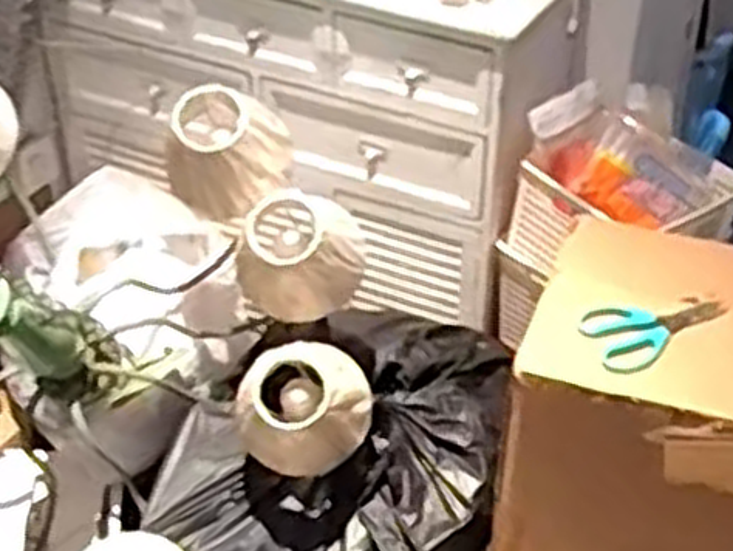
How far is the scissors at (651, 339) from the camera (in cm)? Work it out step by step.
Edges: (577, 329), (728, 311)
Physical span across the line of sight ≈ 18.6 cm
Span in the image = sqrt((728 - 577)^2 + (329 - 311)^2) = 152 px
Focal length ≈ 1110 px
Depth = focal length * physical span / span in the image = 1110 * 18.6 / 152 = 135.8 cm
